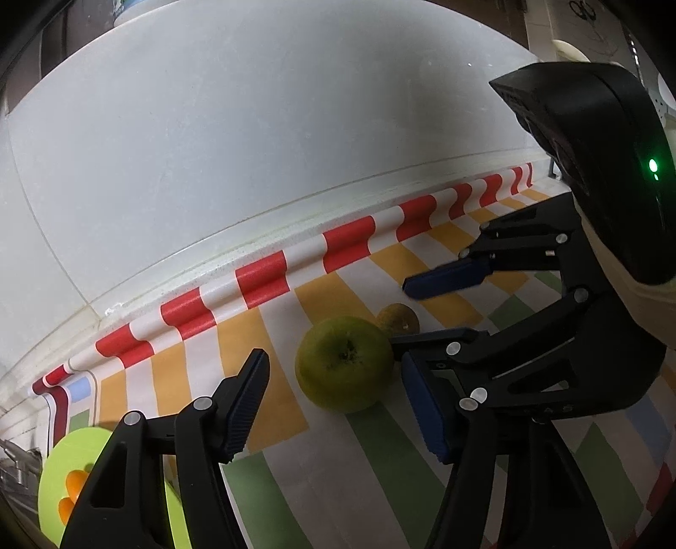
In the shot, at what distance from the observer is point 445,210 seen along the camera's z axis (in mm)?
242

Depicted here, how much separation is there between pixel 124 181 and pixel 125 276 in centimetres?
7.5

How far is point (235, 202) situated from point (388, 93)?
0.154 meters

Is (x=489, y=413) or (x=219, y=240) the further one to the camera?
(x=219, y=240)

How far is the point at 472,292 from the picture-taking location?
0.180 m

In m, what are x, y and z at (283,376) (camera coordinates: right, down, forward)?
(-0.032, 0.056, 0.153)

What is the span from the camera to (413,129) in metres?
0.201

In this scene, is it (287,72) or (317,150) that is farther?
(317,150)

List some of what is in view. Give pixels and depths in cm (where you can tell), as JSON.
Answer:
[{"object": "apple", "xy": [344, 363], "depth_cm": 11.1}, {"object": "plate", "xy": [55, 460]}, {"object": "small brown fruit", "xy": [397, 320], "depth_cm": 14.5}]

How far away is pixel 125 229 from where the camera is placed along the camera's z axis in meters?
0.136

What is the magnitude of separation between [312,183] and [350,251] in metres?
0.064

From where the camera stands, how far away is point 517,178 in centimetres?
28.3

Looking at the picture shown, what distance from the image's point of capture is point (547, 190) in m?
0.295

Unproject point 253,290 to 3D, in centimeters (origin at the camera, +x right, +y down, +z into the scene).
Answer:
(-6.2, 0.2, 19.1)

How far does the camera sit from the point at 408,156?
217 mm

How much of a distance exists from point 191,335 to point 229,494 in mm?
128

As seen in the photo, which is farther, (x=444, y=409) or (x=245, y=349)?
(x=245, y=349)

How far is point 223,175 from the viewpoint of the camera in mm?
155
